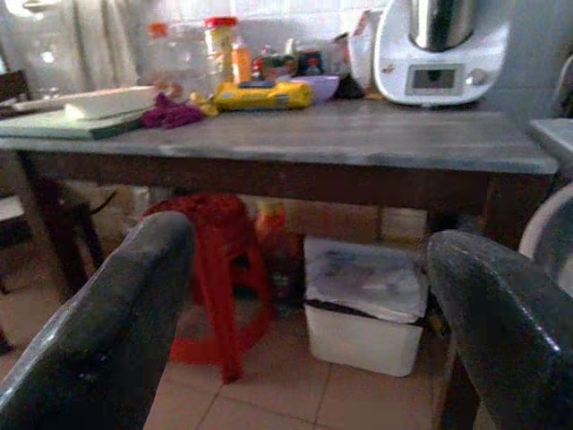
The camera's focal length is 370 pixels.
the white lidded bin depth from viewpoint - 932 mm
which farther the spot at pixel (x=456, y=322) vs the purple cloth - The purple cloth
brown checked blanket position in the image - Brown checked blanket not found
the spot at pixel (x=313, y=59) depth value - 1126 mm
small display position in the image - (x=434, y=80)
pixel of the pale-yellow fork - Not in this picture
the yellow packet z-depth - 912 mm
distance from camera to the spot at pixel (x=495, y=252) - 81 mm
